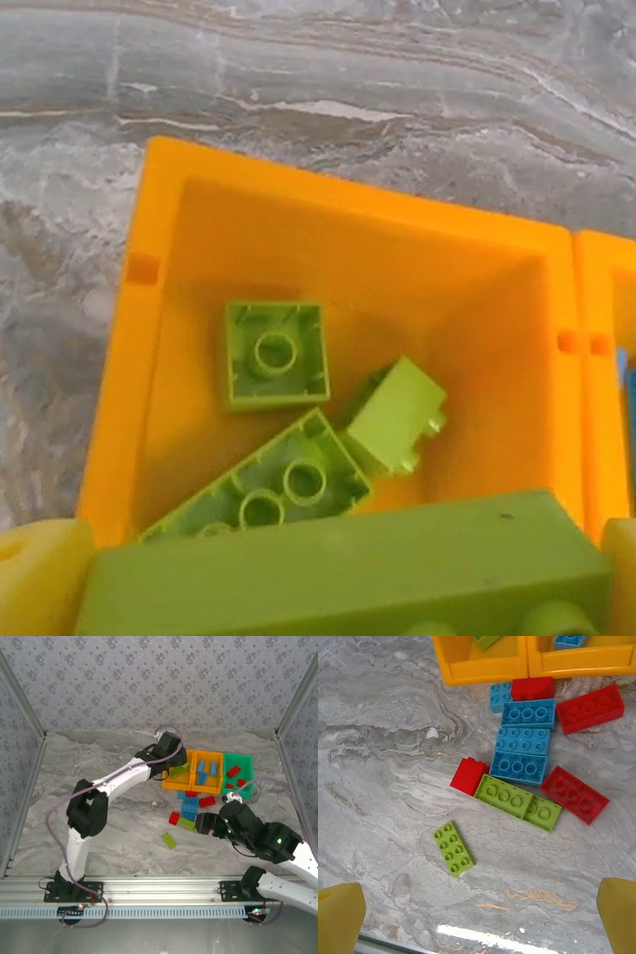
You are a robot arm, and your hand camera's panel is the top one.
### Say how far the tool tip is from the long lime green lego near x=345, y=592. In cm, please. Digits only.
1.4

